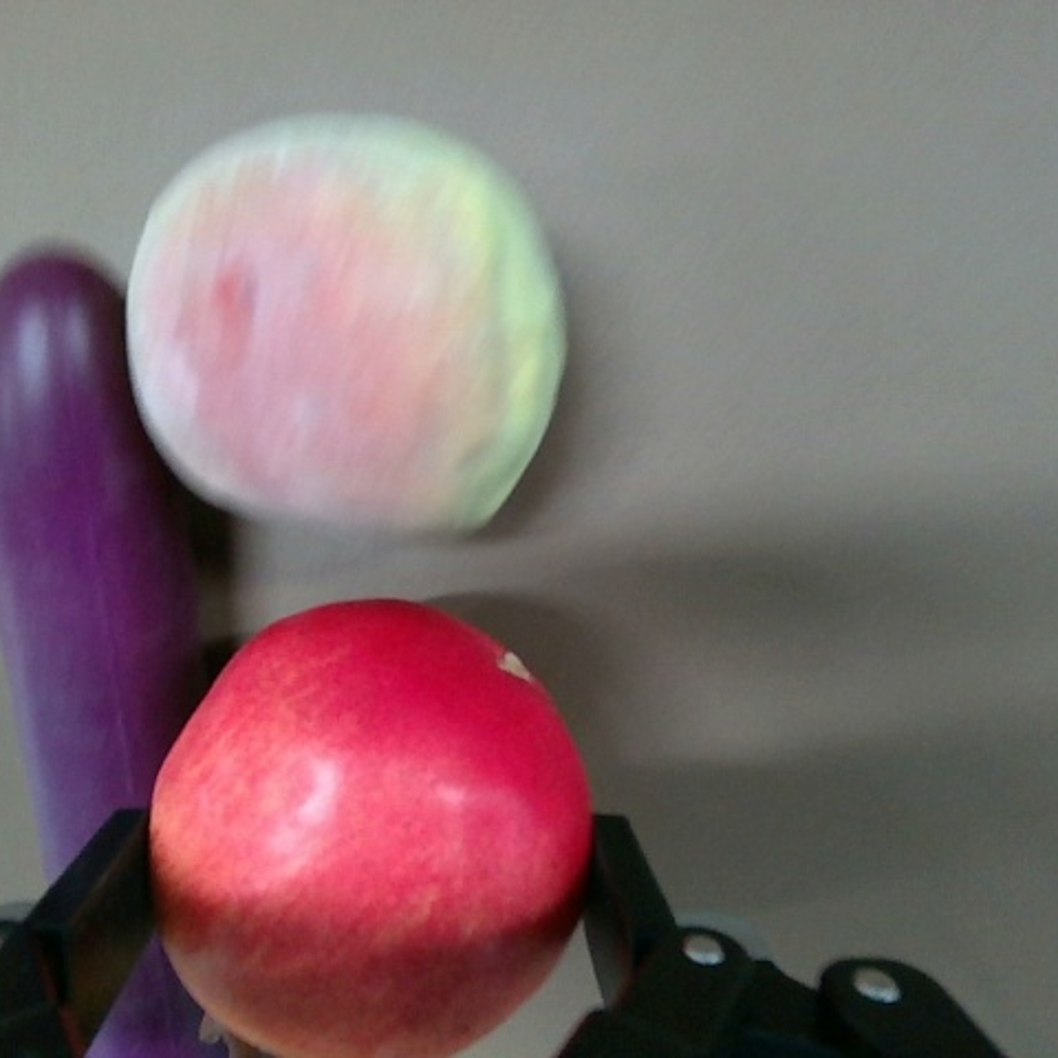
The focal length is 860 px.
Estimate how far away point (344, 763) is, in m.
0.123
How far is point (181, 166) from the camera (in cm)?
19.7
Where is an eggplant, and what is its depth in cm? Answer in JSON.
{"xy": [82, 505], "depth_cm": 16.4}
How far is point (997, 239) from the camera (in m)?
0.172
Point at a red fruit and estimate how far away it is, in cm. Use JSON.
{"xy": [375, 827], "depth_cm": 12.0}
